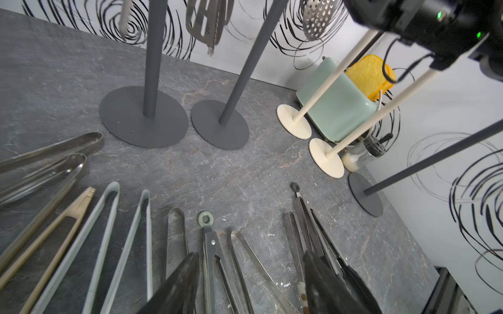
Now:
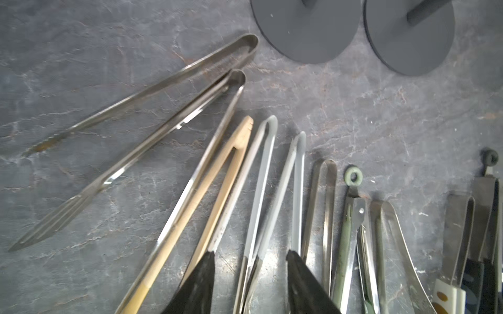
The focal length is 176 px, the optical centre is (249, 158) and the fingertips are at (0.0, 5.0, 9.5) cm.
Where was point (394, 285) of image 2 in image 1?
[269, 308]
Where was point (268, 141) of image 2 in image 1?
[113, 205]
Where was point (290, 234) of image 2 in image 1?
[143, 292]
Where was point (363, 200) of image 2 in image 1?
[213, 233]
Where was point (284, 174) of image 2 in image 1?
[130, 231]
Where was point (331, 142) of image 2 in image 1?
[182, 197]
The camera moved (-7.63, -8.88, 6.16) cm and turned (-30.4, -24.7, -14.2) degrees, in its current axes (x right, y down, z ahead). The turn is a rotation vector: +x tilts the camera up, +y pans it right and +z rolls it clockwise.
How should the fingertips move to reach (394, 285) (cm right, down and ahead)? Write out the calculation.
Match in image 1: (269, 308)
Lens distortion: small
With the camera's turn undone = (269, 308) rotated by (30.4, 24.7, 14.2) degrees = (316, 205)
Shift in y = 205 - 285 = -80 px
Pixels from centre = 205 - 158 = 47 px
Depth = (focal length * move down - pixels from centre * move ahead) / shift = (176 * (-8.88) - 47 * 6.16) / (-80) = (-1562.88 - 289.52) / (-80) = -1852.4 / (-80) = 23.2 cm
Right of the camera ~ 19.2 cm
Down from the camera ~ 15.7 cm
From the fingertips = (right, down, depth) - fingertips = (19.2, 15.7, 23.2) - (0.0, 5.0, 9.5) = (19.2, 10.7, 13.7) cm
Would closing now pinch that exact spot? no
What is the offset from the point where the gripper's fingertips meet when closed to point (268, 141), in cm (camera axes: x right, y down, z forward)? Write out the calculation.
Match in image 1: (113, 205)
Lens distortion: small
With the camera's turn undone = (113, 205) rotated by (30.4, 24.7, 14.2) degrees = (211, 88)
Shift in x = 211 - 268 = -57 px
Pixels from centre = 211 - 249 = -38 px
Depth = (focal length * move right - pixels from centre * move ahead) / shift = (176 * (-7.63) - (-38) * 6.16) / (-57) = (-1342.88 - (-234.08)) / (-57) = -1108.8 / (-57) = 19.5 cm
Right of the camera = (x - centre x) * depth / focal length = (268 - 249) * 19.5 / 176 = 2.1 cm
Down from the camera = (y - centre y) * depth / focal length = (141 - 158) * 19.5 / 176 = -1.9 cm
From the fingertips = (right, down, depth) - fingertips = (2.1, -1.9, 19.5) - (0.0, 5.0, 9.5) = (2.1, -6.9, 10.0) cm
Would closing now pinch that exact spot? no
